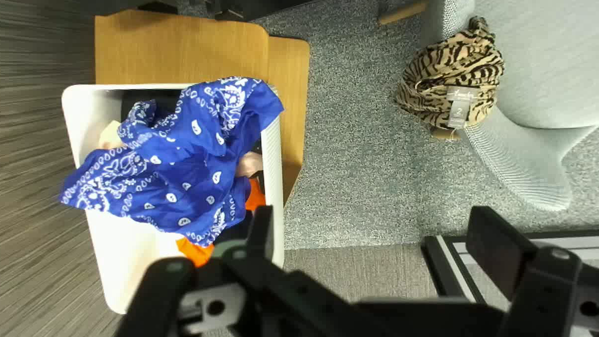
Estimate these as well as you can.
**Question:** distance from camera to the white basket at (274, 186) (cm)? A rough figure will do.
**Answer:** Measured from the camera, the white basket at (274, 186) is 54cm away.

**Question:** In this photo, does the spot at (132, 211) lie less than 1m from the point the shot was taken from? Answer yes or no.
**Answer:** yes

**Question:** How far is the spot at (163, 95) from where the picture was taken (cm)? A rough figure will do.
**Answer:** The estimated depth of the spot at (163, 95) from the camera is 58cm.

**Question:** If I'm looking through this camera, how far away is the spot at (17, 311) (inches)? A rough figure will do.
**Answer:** The spot at (17, 311) sits 25in from the camera.

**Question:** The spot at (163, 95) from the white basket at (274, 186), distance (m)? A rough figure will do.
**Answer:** The estimated distance from the white basket at (274, 186) to the spot at (163, 95) is 0.23m.

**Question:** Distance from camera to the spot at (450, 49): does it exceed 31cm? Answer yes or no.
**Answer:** yes

